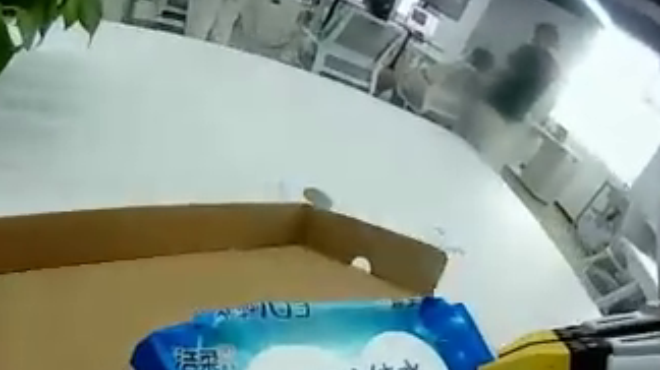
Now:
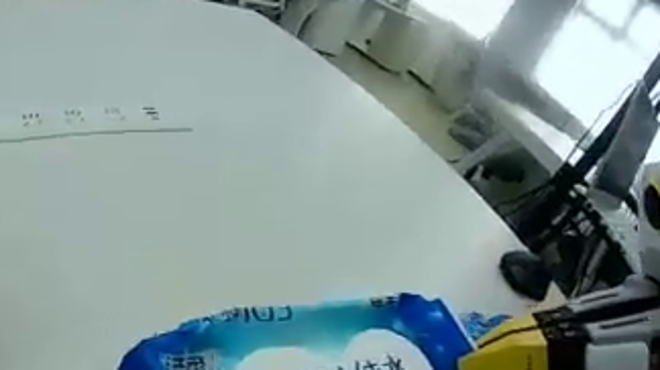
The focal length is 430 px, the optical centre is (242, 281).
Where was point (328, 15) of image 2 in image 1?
[496, 136]
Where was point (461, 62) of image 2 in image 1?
[606, 204]
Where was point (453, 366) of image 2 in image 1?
moved
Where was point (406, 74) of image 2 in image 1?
[553, 205]
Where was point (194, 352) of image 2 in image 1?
moved
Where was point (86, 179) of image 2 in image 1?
hidden
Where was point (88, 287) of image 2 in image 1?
hidden
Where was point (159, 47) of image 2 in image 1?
[425, 170]
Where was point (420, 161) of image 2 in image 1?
[583, 303]
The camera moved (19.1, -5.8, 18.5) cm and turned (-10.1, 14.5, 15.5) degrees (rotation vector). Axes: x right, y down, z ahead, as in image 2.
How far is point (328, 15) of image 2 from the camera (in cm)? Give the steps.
Match in image 1: (496, 136)
Lens distortion: too large to triangulate
Depth by eye ~ 282.7 cm
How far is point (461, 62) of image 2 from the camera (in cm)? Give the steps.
Match in image 1: (606, 204)
Lens distortion: too large to triangulate
Depth by eye ~ 343.6 cm
